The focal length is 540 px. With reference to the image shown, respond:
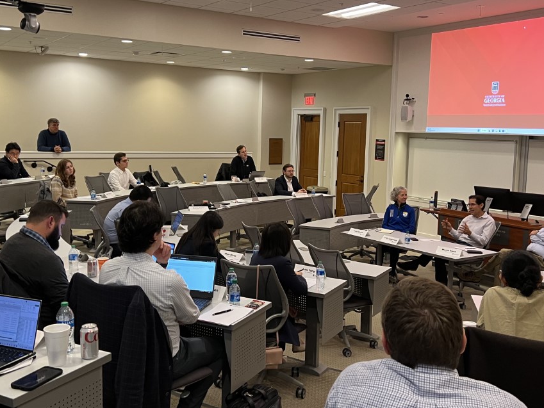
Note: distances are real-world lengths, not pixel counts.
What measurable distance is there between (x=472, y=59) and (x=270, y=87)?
18.4 ft

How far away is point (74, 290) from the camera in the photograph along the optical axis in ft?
9.52

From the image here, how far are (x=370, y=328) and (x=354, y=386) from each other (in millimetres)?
3946

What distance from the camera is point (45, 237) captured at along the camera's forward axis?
3.50m

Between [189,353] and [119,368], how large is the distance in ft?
1.92

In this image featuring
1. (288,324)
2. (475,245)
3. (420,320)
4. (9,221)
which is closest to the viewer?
(420,320)

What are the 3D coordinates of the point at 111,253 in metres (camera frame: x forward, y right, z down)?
(5.35, -1.57, 0.49)

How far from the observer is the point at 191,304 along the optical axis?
118 inches

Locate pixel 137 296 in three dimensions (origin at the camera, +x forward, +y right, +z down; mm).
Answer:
(2663, -655, 448)

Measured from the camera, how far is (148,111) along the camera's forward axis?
12797 millimetres

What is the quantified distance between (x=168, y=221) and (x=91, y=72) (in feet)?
18.5

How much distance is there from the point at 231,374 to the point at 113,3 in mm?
6669

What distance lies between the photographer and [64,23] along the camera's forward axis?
7.93 m

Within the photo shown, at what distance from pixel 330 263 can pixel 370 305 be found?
559 mm

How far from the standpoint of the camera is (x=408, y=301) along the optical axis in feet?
5.34

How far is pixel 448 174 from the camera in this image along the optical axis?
10.5 meters

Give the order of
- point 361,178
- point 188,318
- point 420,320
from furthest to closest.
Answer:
1. point 361,178
2. point 188,318
3. point 420,320

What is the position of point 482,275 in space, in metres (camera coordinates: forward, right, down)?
(6.79, 2.60, 0.88)

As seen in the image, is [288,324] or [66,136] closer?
[288,324]

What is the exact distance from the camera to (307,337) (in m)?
4.47

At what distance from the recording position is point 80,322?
9.46ft

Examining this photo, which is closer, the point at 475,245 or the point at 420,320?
the point at 420,320

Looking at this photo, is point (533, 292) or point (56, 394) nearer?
point (56, 394)
